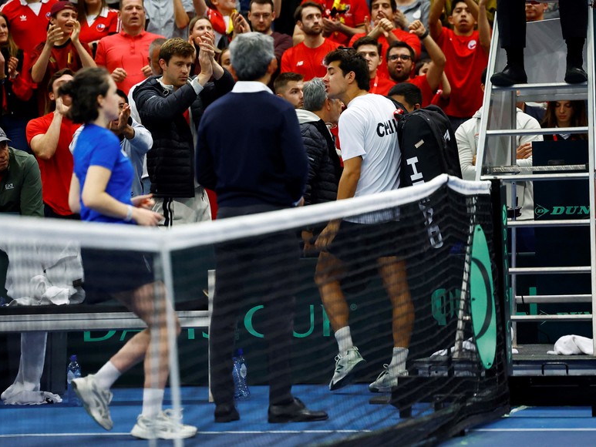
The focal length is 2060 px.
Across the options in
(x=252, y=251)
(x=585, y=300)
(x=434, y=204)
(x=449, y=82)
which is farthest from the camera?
(x=449, y=82)

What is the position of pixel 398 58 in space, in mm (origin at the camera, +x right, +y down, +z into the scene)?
(1081, -1784, 22254)

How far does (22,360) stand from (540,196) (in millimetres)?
4792

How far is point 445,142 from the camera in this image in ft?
50.6

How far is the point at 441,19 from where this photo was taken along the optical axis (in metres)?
26.5

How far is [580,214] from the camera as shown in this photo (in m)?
17.9

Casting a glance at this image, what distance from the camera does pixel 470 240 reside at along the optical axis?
42.4 ft

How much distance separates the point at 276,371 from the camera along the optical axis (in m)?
10.6

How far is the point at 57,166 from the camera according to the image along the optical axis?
20.5m

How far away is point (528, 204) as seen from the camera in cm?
1971

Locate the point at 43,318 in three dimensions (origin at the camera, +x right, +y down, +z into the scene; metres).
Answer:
(-1.91, 0.71, 15.47)

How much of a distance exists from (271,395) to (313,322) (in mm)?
6725

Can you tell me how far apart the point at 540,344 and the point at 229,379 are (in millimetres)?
7191

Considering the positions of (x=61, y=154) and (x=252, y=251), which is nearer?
(x=252, y=251)

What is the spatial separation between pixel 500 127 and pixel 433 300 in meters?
5.03

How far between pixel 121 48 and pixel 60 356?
18.4ft

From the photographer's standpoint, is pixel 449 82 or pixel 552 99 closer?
pixel 552 99

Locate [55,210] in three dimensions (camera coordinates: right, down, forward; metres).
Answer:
(-2.42, -0.13, 20.55)

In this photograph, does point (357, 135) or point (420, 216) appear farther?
point (357, 135)

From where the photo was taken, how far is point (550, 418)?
14148 mm

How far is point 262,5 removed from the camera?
78.8 feet

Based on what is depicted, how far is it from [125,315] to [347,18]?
11769 millimetres

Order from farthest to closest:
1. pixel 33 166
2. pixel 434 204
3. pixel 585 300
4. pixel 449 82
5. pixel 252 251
pixel 449 82 > pixel 33 166 > pixel 585 300 > pixel 434 204 > pixel 252 251
